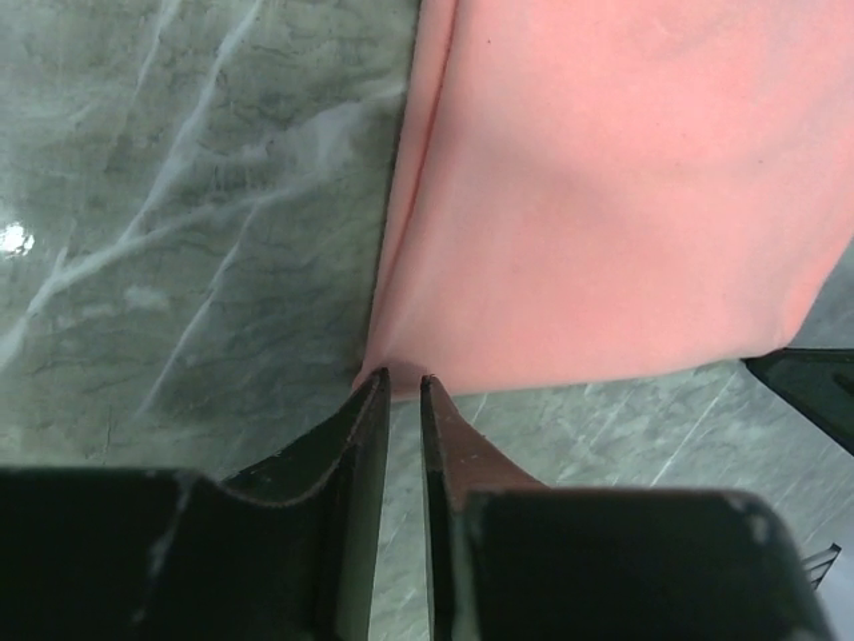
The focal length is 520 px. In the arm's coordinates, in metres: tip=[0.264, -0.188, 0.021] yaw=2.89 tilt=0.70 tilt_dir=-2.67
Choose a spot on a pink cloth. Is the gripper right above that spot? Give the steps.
Pink cloth: at (621, 203)
Going straight down, the gripper lands at: (395, 377)
Error right in the picture ≈ 0.076 m
Error up in the picture ≈ 0.044 m
Picture right, in the arm's axes = (cos(yaw), sin(yaw)) = (cos(2.89), sin(2.89)) = (-0.969, 0.249)
Picture up, in the arm's axes = (-sin(yaw), cos(yaw)) = (-0.249, -0.969)
Move = error right * picture right + error up * picture up = 0.076 * (-0.969, 0.249) + 0.044 * (-0.249, -0.969) = (-0.085, -0.024) m
Target = tip + move = (0.264, -0.188) + (-0.085, -0.024) = (0.179, -0.212) m
Length of the move = sqrt((-0.085)^2 + (-0.024)^2) = 0.088 m
Lined up (within 0.02 m)? 0.088 >= 0.02, so no
